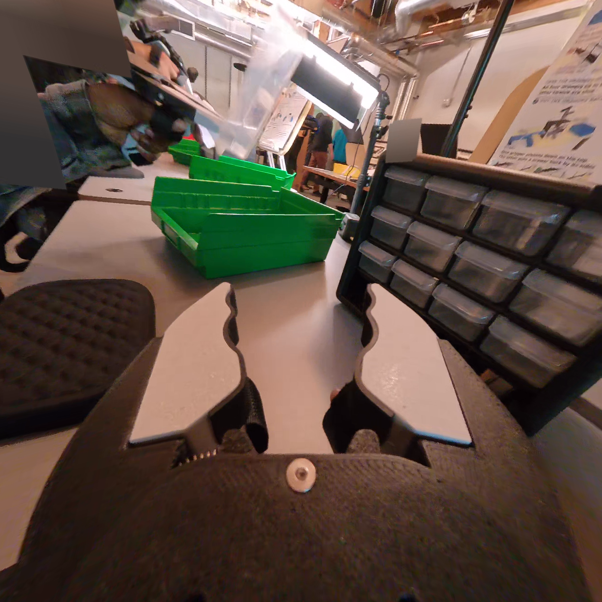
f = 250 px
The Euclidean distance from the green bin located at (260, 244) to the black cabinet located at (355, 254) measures 5.8 in.
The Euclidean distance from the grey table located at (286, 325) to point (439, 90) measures 246.5 in.
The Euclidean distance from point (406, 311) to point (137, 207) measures 26.6 in.
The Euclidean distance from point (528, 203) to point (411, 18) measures 214.6 in.
